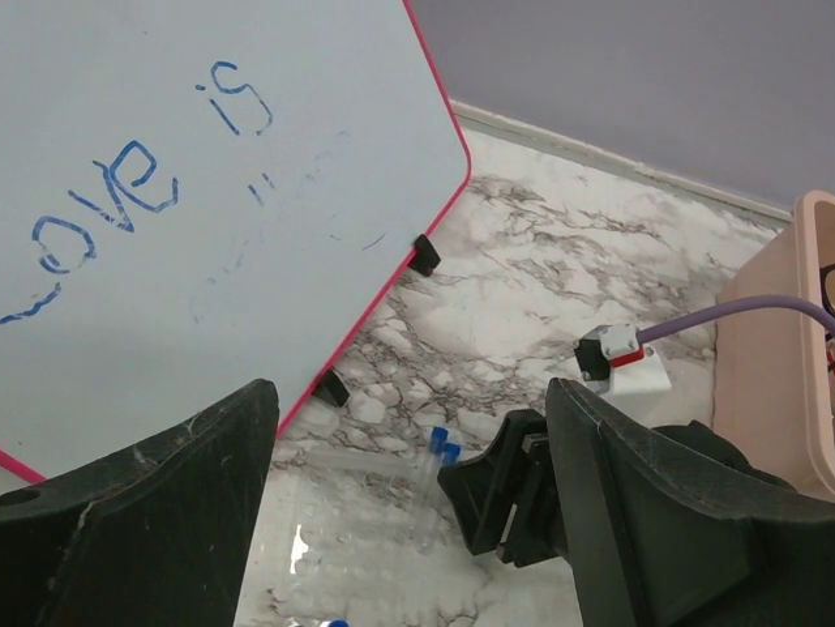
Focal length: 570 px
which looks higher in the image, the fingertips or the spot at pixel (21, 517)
The fingertips
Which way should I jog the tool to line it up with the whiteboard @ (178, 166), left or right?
Left
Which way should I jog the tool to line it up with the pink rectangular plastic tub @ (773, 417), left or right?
Right
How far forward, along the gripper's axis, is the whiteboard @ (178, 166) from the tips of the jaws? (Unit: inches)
7.7 inches
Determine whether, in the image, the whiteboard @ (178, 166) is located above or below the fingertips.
Above
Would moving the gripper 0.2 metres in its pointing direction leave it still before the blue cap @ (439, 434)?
No
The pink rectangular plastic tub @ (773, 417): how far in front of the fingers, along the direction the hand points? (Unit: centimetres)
14.2 centimetres
